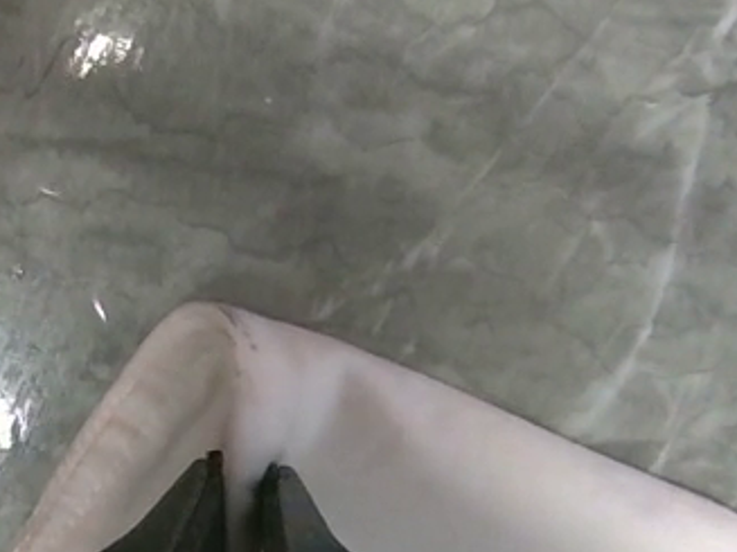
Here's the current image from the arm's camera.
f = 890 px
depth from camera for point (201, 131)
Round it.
0.14 m
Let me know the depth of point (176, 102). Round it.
0.14 m
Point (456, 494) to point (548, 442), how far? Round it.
0.02 m
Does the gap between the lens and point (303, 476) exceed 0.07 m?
yes
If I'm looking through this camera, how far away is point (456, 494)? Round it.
0.16 m
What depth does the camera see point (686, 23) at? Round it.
0.16 m
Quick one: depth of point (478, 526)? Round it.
0.16 m
